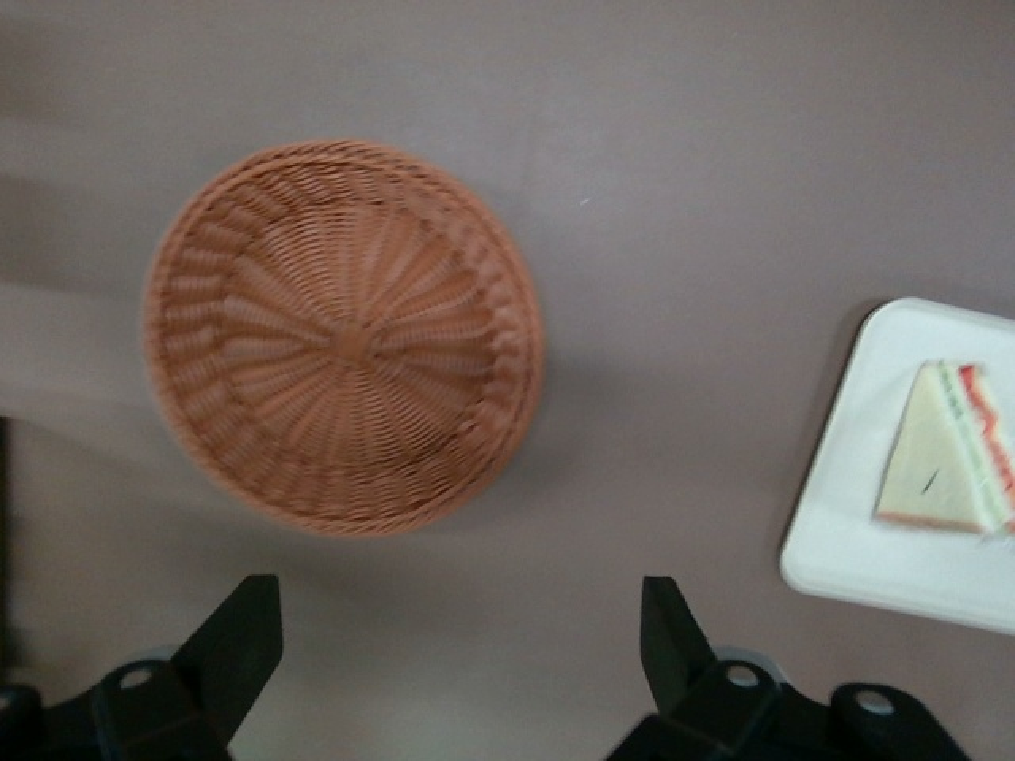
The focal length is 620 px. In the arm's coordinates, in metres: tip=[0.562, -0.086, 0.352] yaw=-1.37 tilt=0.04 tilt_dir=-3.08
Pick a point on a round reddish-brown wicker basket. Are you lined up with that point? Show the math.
Round reddish-brown wicker basket: at (343, 328)
Going straight down, the gripper lands at: (496, 368)
Offset right in the picture ≈ -0.120 m
Offset up in the picture ≈ 0.032 m
Picture right, in the arm's axes = (cos(yaw), sin(yaw)) = (cos(-1.37), sin(-1.37)) = (0.199, -0.980)
Picture up, in the arm's axes = (-sin(yaw), cos(yaw)) = (0.980, 0.199)
Move = offset right * picture right + offset up * picture up = -0.120 * (0.199, -0.980) + 0.032 * (0.980, 0.199) = (0.007, 0.124) m
New position = tip + move = (0.562, -0.086) + (0.007, 0.124) = (0.569, 0.038) m
Distance to move = sqrt(0.007^2 + 0.124^2) = 0.124 m
Lined up (within 0.02 m)? 0.124 >= 0.02, so no
